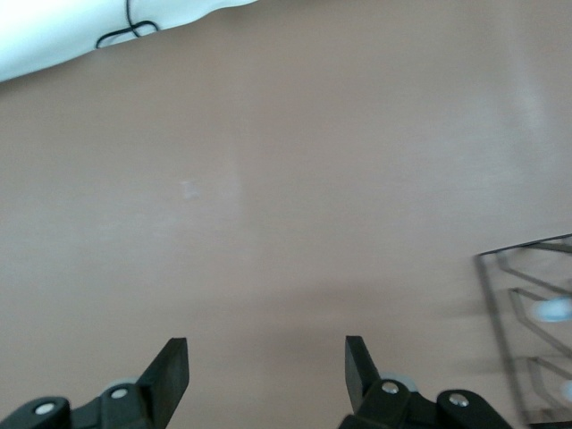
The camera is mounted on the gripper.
Operator: Camera distance of pixel (463, 13)? Roughly is fine. Don't use digits.
Robot: forty-seven centimetres
Operator: What's the z-distance of pixel (310, 200) from the camera? Roughly is fine. Don't use digits.
Robot: fifty-two centimetres
Operator: Find the depth of pixel (435, 279). Roughly is fine. Don't use digits.
Robot: forty-seven centimetres
Operator: Check whether the distance from the camera to pixel (246, 219) is below 100 centimetres.
Robot: yep
